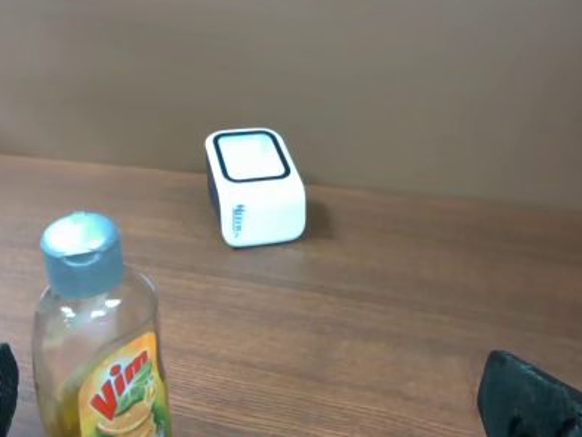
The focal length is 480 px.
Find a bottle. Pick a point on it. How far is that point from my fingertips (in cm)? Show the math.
Where the fingertips would meet: pixel (247, 373), depth ≈ 9.5 cm
Bottle: pixel (97, 347), depth ≈ 20.0 cm
Forward = object depth - fingertip depth = 20.0 - 9.5 = 10.5 cm
Right of the fingertips ≈ -6.3 cm
Down from the fingertips ≈ 2.8 cm
Total distance = √(forward² + right² + down²) = √(10.5² + (-6.3)² + 2.8²) = 12.6 cm
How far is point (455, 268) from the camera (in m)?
0.466
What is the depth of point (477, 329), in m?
0.386
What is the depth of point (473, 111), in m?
0.553
